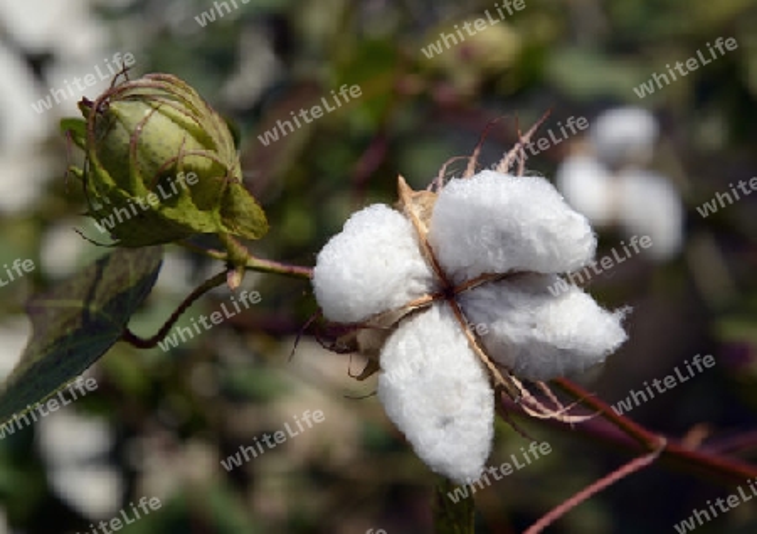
depth of the green cotton boll at <162, 165>:
38.3 cm
range to the white cotton fiber at <438, 393>:
37.1 cm
breadth of the green cotton boll at <162, 165>:
4.0 cm
the white cotton fiber at <438, 393> grasp width:
2.6 cm
